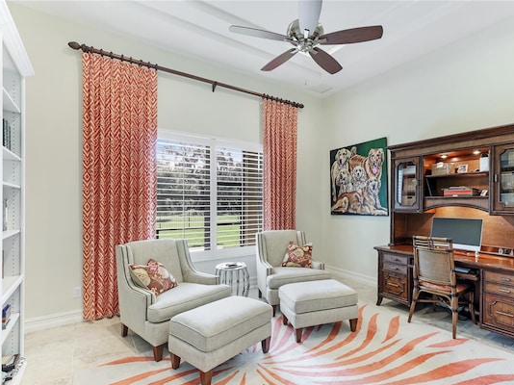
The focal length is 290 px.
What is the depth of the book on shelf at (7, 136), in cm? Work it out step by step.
Opposite edges: (7, 119), (7, 148)
Physical size: about 21.9 cm
Apparent size = 148 - 119 = 29 px
Distance = focal length * physical size / apparent size = 290 * 21.9 / 29 = 219.0 cm
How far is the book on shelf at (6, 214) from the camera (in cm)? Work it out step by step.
Opposite edges: (5, 198), (5, 231)
Physical size: about 26.4 cm
Apparent size = 231 - 198 = 33 px
Distance = focal length * physical size / apparent size = 290 * 26.4 / 33 = 232.0 cm
